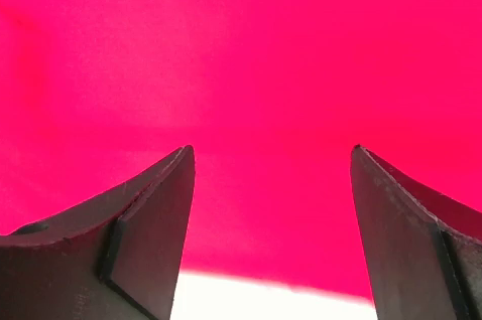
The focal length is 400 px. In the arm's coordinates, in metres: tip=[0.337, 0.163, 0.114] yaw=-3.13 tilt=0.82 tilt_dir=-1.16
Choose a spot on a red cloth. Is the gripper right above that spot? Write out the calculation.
Red cloth: at (272, 16)
Spot straight below the gripper: (336, 118)
Error right in the image ≈ -0.039 m
Error up in the image ≈ 0.060 m
Image right, in the arm's axes = (cos(yaw), sin(yaw)) = (cos(-3.13), sin(-3.13)) = (-1.000, -0.012)
Image up, in the arm's axes = (-sin(yaw), cos(yaw)) = (0.012, -1.000)
Move = error right × image right + error up × image up = -0.039 × (-1.000, -0.012) + 0.060 × (0.012, -1.000) = (0.040, -0.060) m
Target = tip + move = (0.337, 0.163) + (0.040, -0.060) = (0.377, 0.103) m
Length of the move = √(0.040² + (-0.060)²) = 0.072 m
Lined up (within 0.02 m)? 0.072 ≥ 0.02, so no
